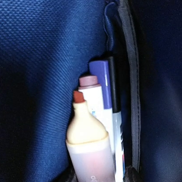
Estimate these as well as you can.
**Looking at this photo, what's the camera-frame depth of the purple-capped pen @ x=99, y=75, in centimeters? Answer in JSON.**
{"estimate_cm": 7.8}

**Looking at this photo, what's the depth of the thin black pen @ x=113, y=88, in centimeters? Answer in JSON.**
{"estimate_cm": 8.3}

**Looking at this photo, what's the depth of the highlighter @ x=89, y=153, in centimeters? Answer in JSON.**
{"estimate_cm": 7.0}

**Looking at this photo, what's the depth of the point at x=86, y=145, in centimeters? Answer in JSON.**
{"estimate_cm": 6.9}

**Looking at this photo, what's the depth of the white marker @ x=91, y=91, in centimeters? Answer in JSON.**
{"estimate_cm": 7.4}

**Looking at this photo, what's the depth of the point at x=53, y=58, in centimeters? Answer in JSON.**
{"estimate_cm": 6.4}

